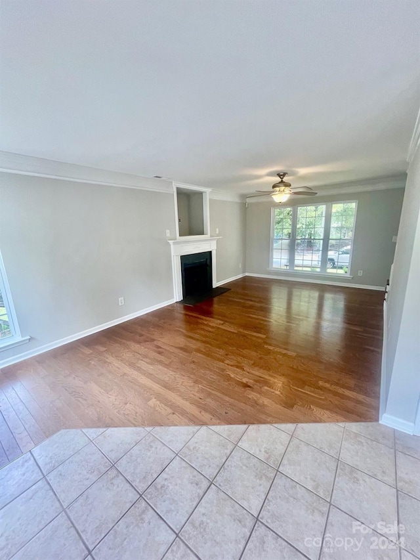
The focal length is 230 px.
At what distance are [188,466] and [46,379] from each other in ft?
6.11

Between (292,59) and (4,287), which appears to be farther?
(4,287)

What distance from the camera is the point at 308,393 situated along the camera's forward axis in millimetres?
2109

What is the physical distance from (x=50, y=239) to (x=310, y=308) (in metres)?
4.22

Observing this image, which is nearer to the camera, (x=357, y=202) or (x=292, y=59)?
(x=292, y=59)

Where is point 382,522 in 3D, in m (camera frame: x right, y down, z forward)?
(0.89, 1.25, 1.18)

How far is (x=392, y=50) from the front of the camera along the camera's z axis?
114 cm

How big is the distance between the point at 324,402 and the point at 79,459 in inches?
76.9

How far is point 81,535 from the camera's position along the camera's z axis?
118 centimetres

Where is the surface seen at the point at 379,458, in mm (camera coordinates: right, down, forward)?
(1116, 1175, 1512)

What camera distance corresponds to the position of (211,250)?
217 inches

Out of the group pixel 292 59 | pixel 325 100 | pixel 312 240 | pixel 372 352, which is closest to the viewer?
pixel 292 59

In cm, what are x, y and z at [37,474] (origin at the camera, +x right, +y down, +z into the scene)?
(-113, 127, 150)

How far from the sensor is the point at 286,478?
142 cm

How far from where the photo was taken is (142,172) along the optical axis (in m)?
3.53

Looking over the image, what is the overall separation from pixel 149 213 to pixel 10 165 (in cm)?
190

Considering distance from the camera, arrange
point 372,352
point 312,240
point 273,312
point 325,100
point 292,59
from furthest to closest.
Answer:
point 312,240, point 273,312, point 372,352, point 325,100, point 292,59

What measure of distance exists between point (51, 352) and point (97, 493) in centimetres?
211

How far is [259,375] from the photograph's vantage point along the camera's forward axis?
2.38 metres

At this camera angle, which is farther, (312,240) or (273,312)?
(312,240)

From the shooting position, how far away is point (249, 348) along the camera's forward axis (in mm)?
2912

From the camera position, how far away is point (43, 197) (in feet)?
9.14

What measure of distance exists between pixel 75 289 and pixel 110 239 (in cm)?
89
